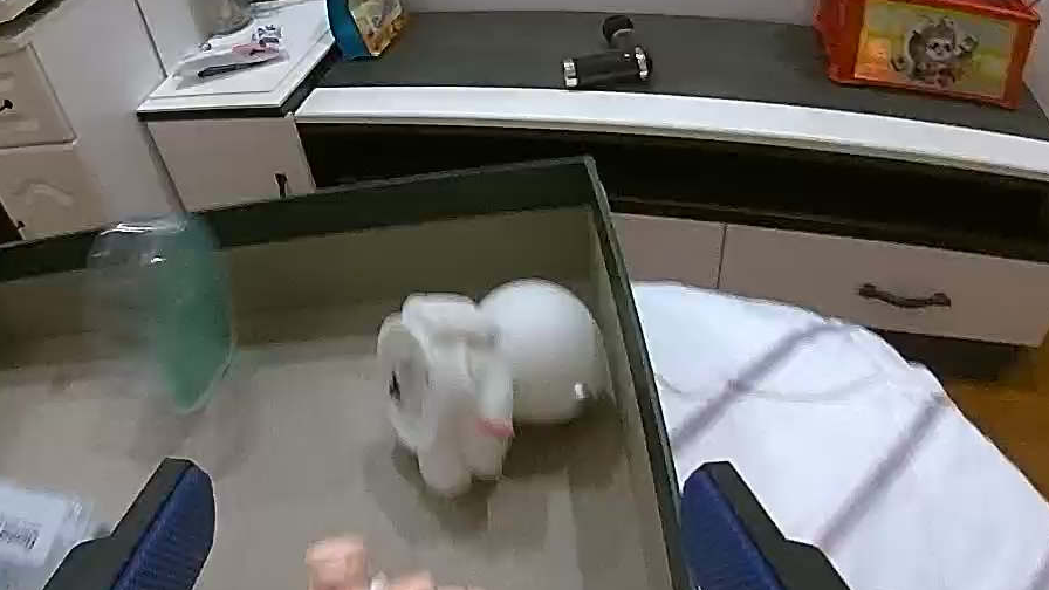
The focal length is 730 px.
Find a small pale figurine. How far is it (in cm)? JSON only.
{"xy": [466, 366], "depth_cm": 20.1}
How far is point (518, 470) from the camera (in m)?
0.223
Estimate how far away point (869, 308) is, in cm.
94.1
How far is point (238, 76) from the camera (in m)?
1.121
